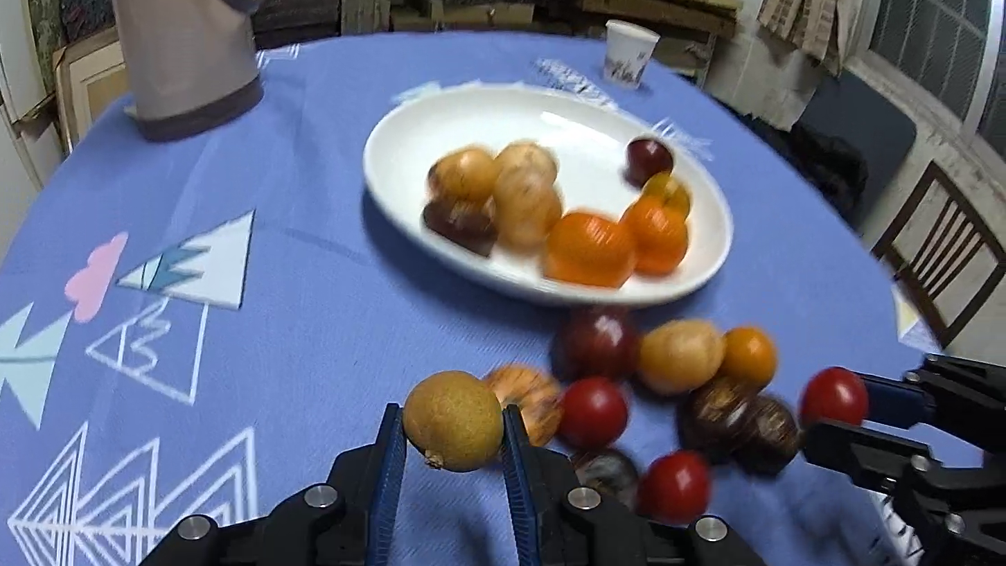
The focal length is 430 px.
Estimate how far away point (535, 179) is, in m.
0.228
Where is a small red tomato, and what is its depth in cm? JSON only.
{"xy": [596, 411], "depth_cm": 16.4}
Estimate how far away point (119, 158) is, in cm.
33.5
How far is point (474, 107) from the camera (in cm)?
34.1
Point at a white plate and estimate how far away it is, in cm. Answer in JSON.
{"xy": [588, 138], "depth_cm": 34.5}
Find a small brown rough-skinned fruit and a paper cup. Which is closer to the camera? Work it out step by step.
Small brown rough-skinned fruit: pixel (449, 417), depth ≈ 10.8 cm
Paper cup: pixel (630, 45), depth ≈ 43.8 cm
Comparison: 10.8 < 43.8
Closer to the camera: small brown rough-skinned fruit
